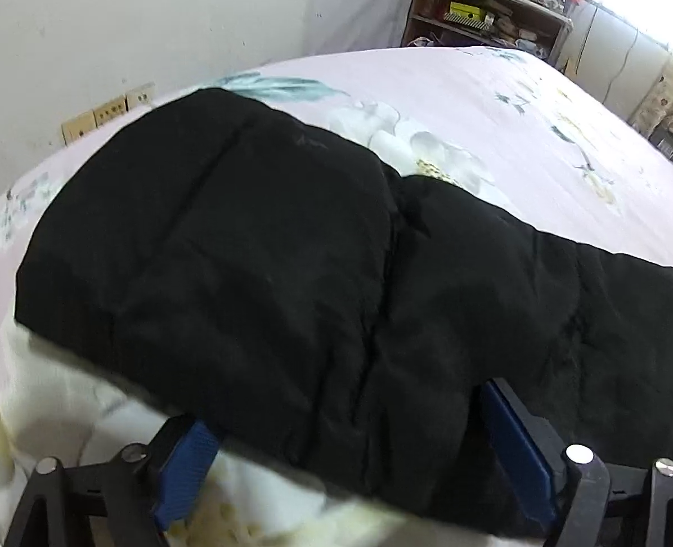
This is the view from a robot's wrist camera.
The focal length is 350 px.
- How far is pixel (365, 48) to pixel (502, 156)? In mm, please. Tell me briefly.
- A straight line from pixel (365, 48) to pixel (502, 156) would be 1315 millimeters long.
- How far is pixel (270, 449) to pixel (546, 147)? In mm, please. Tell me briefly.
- A straight line from pixel (270, 449) to pixel (546, 147) would be 342 millimeters long.
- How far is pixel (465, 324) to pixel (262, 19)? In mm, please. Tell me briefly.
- A straight line from pixel (465, 324) to pixel (262, 19) would be 1082 millimeters long.
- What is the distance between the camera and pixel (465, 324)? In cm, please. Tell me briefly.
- The distance from the camera to pixel (465, 324) is 10.1 centimeters.
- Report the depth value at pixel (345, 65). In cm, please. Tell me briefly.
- The camera is separated from pixel (345, 65) by 25.3 centimeters.
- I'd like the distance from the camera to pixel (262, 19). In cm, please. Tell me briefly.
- From the lens, pixel (262, 19) is about 81.0 centimeters away.
